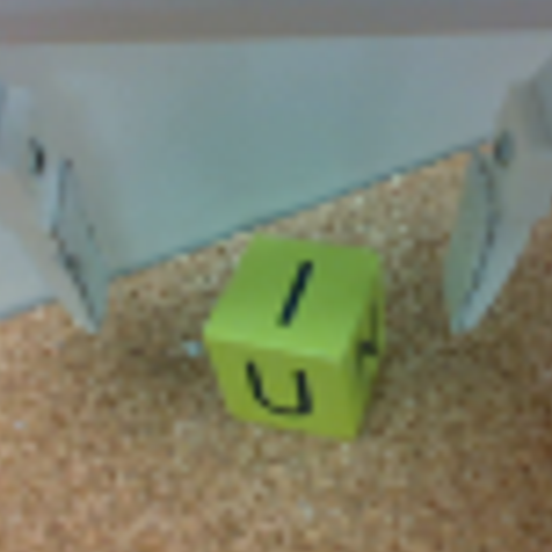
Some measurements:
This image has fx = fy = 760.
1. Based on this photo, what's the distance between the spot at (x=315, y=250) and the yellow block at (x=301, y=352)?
Approximately 2.9 cm
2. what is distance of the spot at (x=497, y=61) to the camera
Approximately 24.4 cm
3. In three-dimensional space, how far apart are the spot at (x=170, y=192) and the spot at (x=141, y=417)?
Approximately 7.3 cm
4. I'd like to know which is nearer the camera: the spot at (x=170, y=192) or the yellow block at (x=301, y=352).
The yellow block at (x=301, y=352)
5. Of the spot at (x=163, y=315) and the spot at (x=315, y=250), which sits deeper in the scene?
The spot at (x=163, y=315)
